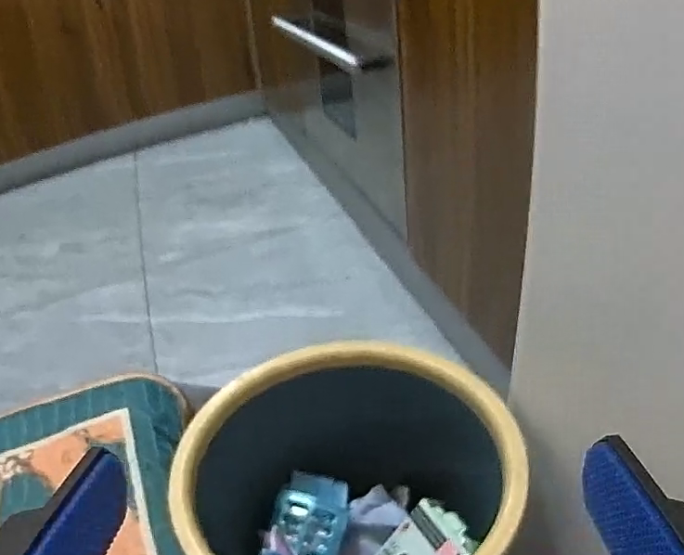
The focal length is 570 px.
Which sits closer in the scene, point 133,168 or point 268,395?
point 268,395

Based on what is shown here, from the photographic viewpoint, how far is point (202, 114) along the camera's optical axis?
5.618 feet

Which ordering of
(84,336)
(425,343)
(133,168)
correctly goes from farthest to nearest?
1. (133,168)
2. (84,336)
3. (425,343)

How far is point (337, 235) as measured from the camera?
1.159 metres

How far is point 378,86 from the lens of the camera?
2.683ft

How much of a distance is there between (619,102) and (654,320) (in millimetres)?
111

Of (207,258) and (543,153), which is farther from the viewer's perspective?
(207,258)

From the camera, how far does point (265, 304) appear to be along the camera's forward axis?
993 millimetres

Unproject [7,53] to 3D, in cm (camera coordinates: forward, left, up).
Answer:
(137.8, 98.1, 66.0)

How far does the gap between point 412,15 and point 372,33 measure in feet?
0.473

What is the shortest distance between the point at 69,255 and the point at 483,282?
97.2 cm

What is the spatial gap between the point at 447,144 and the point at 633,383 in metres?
0.432

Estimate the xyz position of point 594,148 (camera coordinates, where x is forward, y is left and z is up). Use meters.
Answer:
(0.270, -0.130, 0.068)

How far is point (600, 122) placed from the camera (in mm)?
260

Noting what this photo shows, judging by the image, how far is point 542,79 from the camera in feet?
0.957

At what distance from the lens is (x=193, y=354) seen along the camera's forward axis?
90.6 centimetres

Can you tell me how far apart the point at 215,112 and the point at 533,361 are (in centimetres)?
155.2

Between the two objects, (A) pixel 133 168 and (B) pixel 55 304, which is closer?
(B) pixel 55 304

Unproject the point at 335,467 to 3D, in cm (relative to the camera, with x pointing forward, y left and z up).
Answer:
(54.4, 0.7, -18.7)

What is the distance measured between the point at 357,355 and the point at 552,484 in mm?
195

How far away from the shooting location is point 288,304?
3.238ft

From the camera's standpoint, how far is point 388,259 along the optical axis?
3.378 ft

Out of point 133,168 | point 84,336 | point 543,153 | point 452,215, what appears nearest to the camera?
point 543,153
